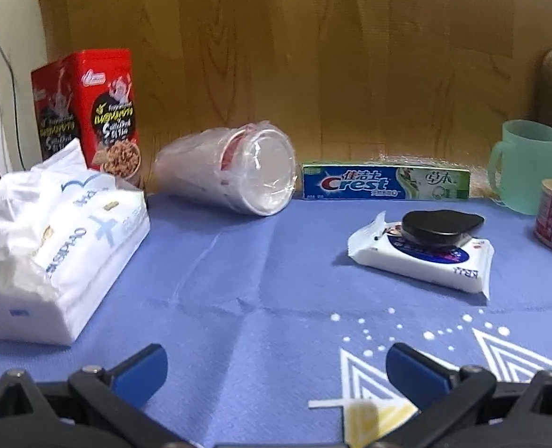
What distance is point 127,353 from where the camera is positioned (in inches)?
6.93

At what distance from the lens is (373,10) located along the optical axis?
367 millimetres

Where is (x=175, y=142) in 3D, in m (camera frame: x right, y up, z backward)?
(-0.115, 0.095, -0.385)

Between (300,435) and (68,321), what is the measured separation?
145 millimetres

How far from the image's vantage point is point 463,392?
0.245ft

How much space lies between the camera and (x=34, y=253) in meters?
0.18

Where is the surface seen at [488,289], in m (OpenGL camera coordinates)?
(0.140, -0.040, -0.198)

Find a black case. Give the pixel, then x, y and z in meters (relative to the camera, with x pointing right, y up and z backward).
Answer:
(443, 224), at (0.124, 0.002, -0.241)

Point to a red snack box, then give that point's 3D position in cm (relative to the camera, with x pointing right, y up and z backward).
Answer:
(89, 111), at (-17.5, 11.1, -28.9)

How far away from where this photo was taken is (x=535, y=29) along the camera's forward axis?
327mm

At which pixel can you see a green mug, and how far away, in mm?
[528,163], 315 mm

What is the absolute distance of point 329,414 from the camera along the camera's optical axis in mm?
136

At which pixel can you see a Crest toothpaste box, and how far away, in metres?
(386,182), 0.376 metres

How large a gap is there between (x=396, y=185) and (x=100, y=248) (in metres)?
0.30

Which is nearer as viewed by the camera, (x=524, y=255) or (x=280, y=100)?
(x=524, y=255)

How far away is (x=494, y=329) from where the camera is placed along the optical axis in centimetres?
17.3

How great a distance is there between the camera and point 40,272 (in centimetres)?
16.9

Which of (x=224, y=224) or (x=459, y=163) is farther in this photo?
(x=459, y=163)

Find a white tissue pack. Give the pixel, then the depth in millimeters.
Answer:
(61,243), 196 millimeters

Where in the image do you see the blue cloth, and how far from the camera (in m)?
(254,281), 0.236 m

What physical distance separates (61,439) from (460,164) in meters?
0.50

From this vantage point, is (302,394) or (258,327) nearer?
(302,394)

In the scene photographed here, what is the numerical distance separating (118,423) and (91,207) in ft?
0.71
